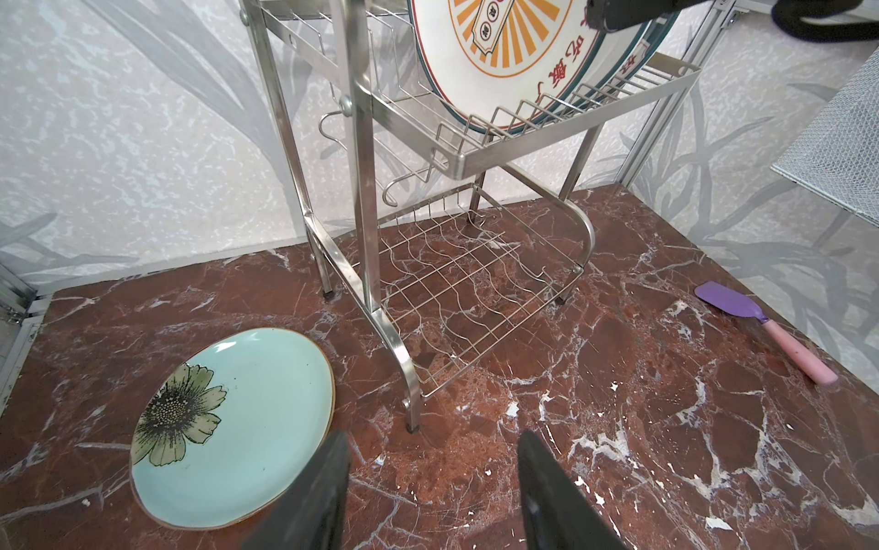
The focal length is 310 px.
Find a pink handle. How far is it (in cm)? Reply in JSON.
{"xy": [804, 358], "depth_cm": 48.0}
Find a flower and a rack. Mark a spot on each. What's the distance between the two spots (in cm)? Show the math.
Flower: at (175, 415), depth ≈ 34.7 cm
Rack: at (441, 308), depth ≈ 49.2 cm
Difference across the image ≈ 31.6 cm
Depth difference = 49.2 - 34.7 = 14.5 cm
Distance = sqrt(difference across the image^2 + depth difference^2) = sqrt(31.6^2 + 14.5^2) = 34.8 cm
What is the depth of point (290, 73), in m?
0.412
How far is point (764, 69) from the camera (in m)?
0.562
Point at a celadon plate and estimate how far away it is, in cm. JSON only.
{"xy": [233, 425], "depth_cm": 35.0}
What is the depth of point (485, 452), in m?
0.367
